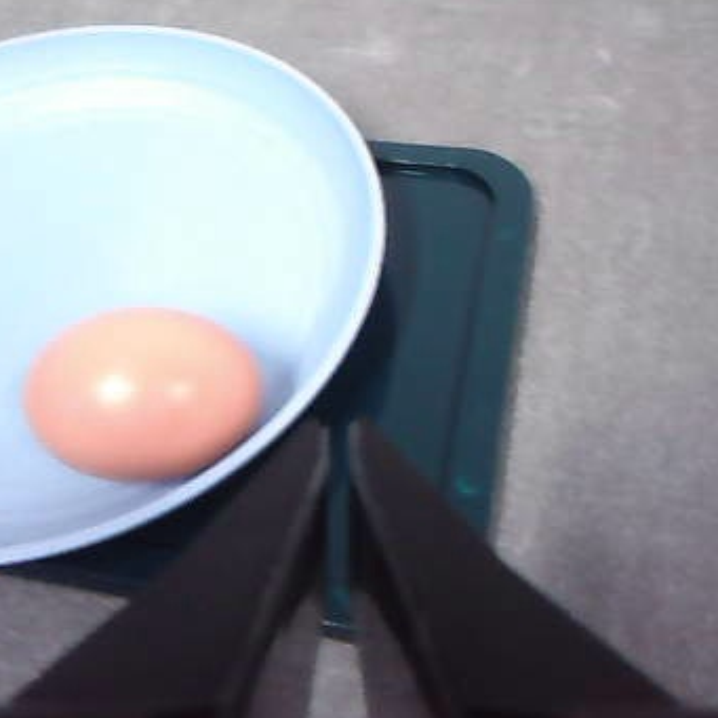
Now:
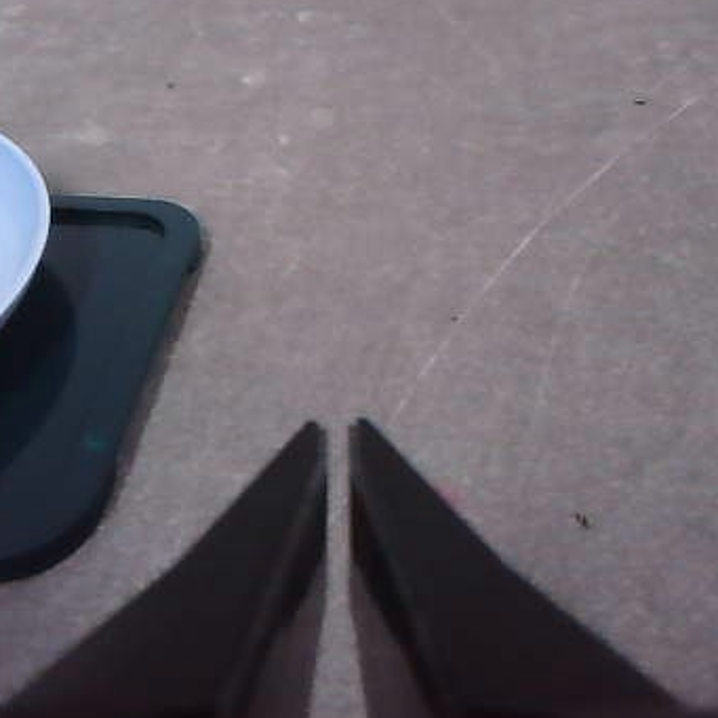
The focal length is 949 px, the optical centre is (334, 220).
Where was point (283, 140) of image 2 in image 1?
[603, 55]
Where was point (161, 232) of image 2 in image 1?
[489, 195]
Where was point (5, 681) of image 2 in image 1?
out of view
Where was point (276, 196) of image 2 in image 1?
[609, 138]
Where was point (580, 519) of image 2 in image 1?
out of view
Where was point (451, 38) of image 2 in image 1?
out of view
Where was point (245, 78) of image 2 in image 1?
out of view
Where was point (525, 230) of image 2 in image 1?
out of view
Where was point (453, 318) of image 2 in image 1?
out of view
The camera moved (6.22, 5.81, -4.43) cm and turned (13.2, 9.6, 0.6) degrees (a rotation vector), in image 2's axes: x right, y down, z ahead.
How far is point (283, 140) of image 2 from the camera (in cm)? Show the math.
In image 1: (603, 55)
Lens distortion: small
Without the rotation = (603, 55) rotated by (-13.2, -9.6, -0.6) degrees = (434, 276)
Parallax in x = 434 - 283 = 151 px
Pixels from centre = 434 - 334 = 100 px
Depth = (focal length × move right - pixels from centre × move ahead) / parallax = (949 × 6.22 - 100 × (-4.43)) / 151 = (5902.78 - (-443)) / 151 = 6345.78 / 151 = 42.0 cm
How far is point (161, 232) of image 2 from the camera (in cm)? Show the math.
In image 1: (489, 195)
Lens distortion: small
Without the rotation = (489, 195) rotated by (-13.2, -9.6, -0.6) degrees = (330, 415)
Parallax in y = 415 - 232 = 183 px
Pixels from centre = 415 - 220 = 195 px
Depth = (focal length × move down - pixels from centre × move ahead) / parallax = (949 × 5.81 - 195 × (-4.43)) / 183 = (5513.69 - (-863.85)) / 183 = 6377.54 / 183 = 34.8 cm
